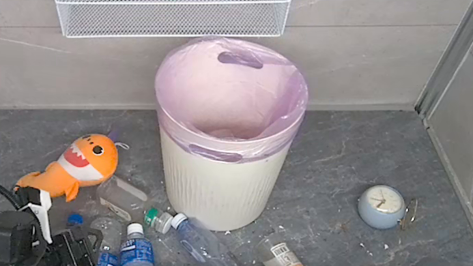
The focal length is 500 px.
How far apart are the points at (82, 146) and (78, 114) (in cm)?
20.9
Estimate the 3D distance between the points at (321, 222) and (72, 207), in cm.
51.8
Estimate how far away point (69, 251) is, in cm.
72.3
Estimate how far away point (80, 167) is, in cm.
101.4
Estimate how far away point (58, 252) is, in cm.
73.1
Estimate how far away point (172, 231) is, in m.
1.00
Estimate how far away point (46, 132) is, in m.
1.18
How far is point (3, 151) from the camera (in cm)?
115.2
